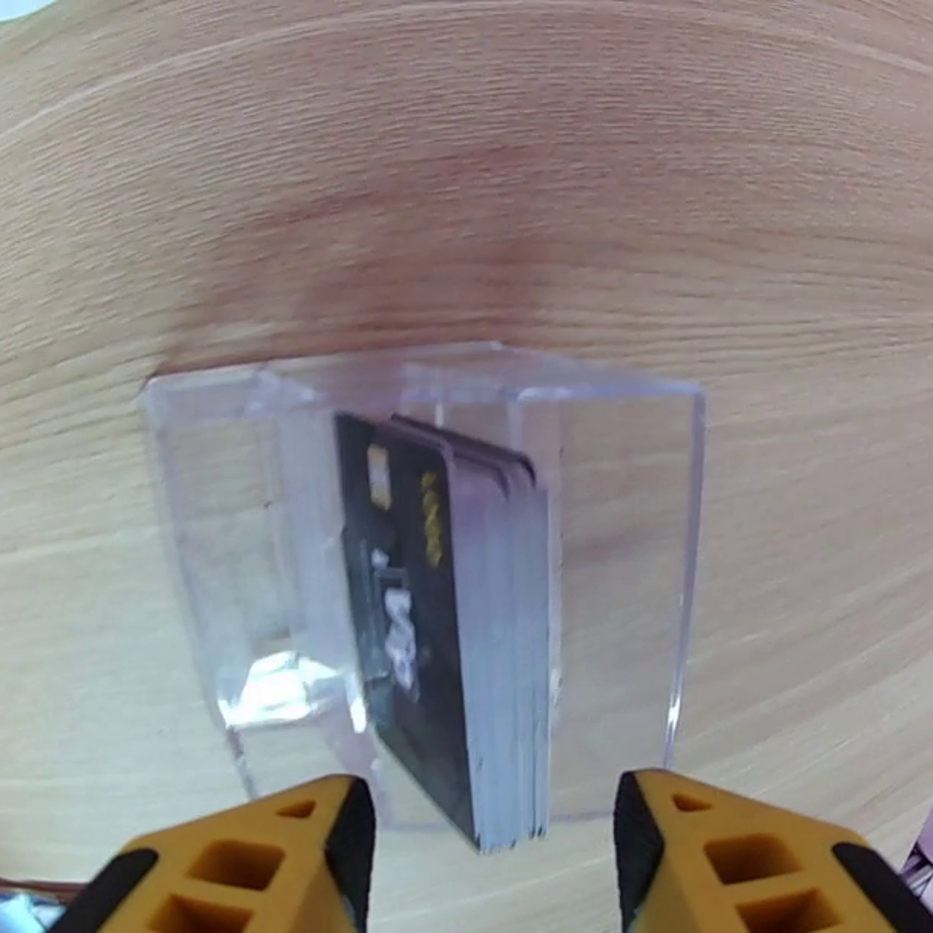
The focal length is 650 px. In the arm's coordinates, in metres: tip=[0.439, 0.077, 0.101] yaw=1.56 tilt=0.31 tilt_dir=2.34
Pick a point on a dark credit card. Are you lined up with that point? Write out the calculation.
Dark credit card: at (395, 478)
Where the gripper would land: (467, 717)
Gap right in the picture ~ -0.008 m
Gap up in the picture ~ 0.041 m
Picture right, in the arm's axes = (cos(yaw), sin(yaw)) = (cos(1.56), sin(1.56)) = (0.011, 1.000)
Picture up, in the arm's axes = (-sin(yaw), cos(yaw)) = (-1.000, 0.011)
Move = gap right * picture right + gap up * picture up = -0.008 * (0.011, 1.000) + 0.041 * (-1.000, 0.011) = (-0.041, -0.008) m
Target = tip + move = (0.439, 0.077) + (-0.041, -0.008) = (0.398, 0.069) m
Length of the move = sqrt((-0.041)**2 + (-0.008)**2) = 0.042 m
Lined up (within 0.02 m)? 0.042 >= 0.02, so no
